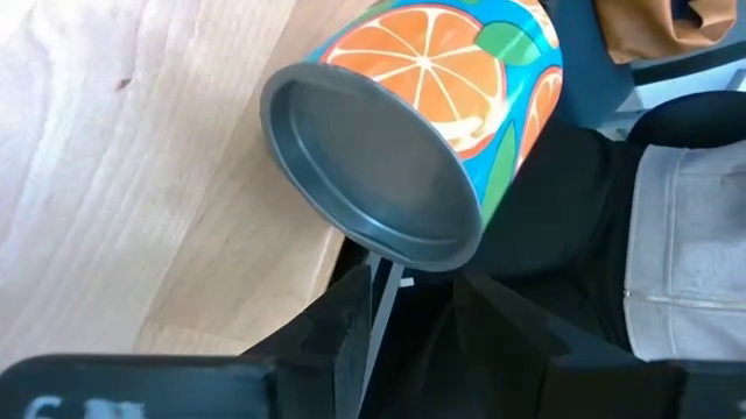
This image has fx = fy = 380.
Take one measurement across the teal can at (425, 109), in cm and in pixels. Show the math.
True size ≈ 5.1 cm
Edge pixels: (317, 49), (521, 162)
Size in pixels = sqrt((521 - 317)^2 + (162 - 49)^2) = 233 px
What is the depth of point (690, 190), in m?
0.409
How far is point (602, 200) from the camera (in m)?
0.449
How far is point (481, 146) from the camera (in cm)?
7.3
